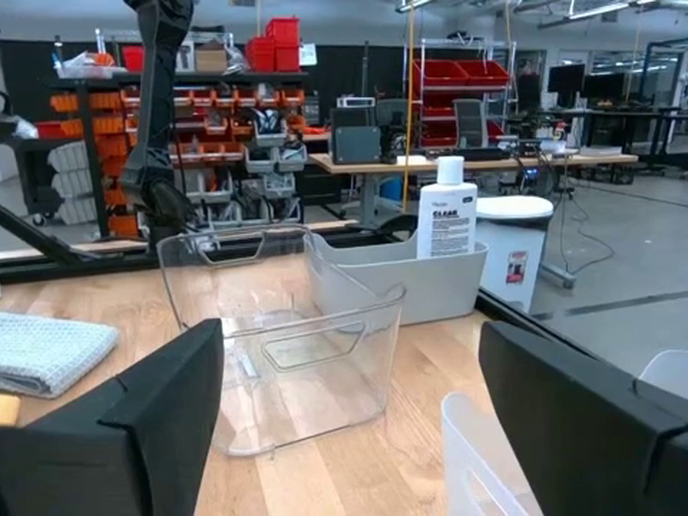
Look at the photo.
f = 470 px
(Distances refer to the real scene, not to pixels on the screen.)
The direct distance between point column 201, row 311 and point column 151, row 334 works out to 0.067 m.
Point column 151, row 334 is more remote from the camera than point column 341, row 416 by 0.130 m.
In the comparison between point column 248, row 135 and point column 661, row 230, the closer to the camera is point column 248, row 135.
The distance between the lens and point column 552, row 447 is 0.084 m.
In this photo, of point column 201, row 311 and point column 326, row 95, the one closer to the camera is point column 201, row 311.
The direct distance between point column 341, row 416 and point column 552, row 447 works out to 0.316 m.
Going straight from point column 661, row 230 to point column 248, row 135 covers 3.404 m.
